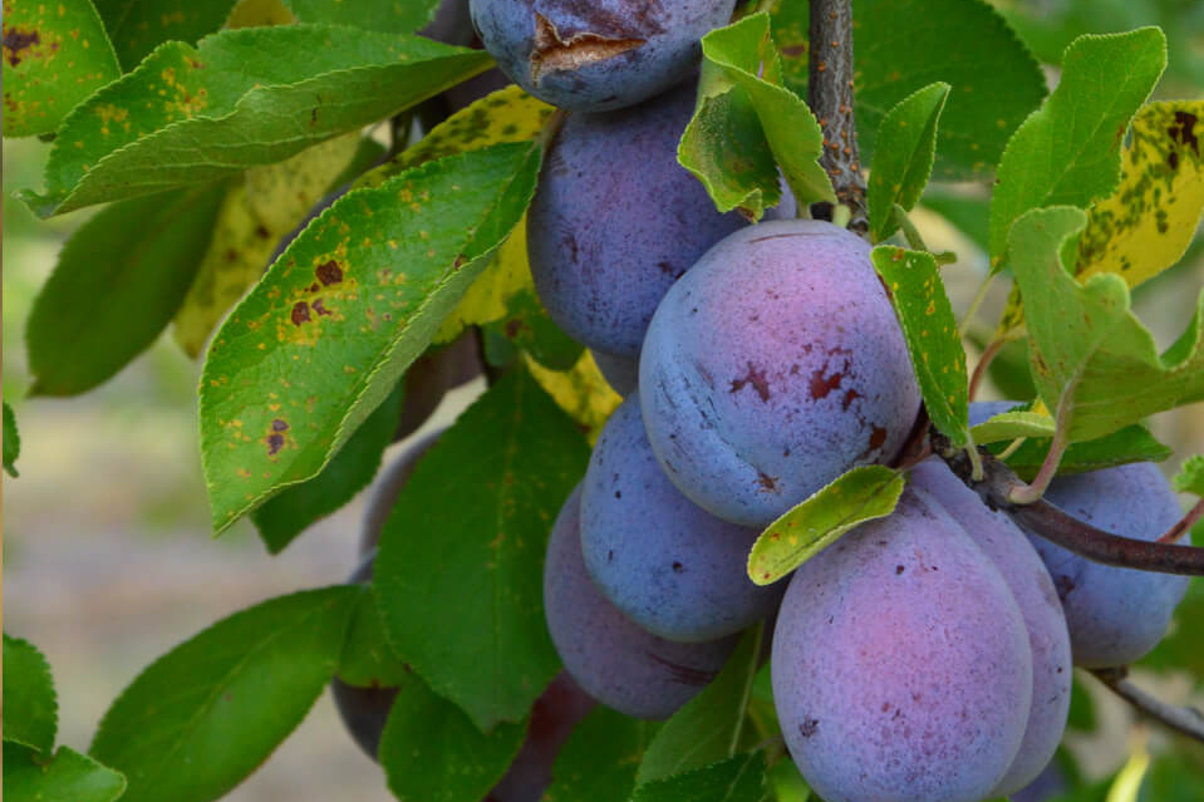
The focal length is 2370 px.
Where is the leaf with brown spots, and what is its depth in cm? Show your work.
Pixel: (348, 319)
Edges: (209, 486), (502, 147)
Span in pixels = sqrt((502 - 209)^2 + (486 - 147)^2) = 448 px
Physical span: about 6.6 cm
Depth = focal length * physical span / span in pixels = 2370 * 6.6 / 448 = 34.9 cm
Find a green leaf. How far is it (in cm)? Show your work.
Pixel: (240, 106)
Edges: (50, 160), (483, 55)
Span in pixels = sqrt((483 - 50)^2 + (160 - 55)^2) = 446 px
Physical span: about 6.7 cm
Depth = focal length * physical span / span in pixels = 2370 * 6.7 / 446 = 35.6 cm
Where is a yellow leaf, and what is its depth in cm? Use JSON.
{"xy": [1159, 188], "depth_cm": 35.0}
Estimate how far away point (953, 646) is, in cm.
33.2
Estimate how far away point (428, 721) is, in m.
0.45
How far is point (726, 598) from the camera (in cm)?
36.3
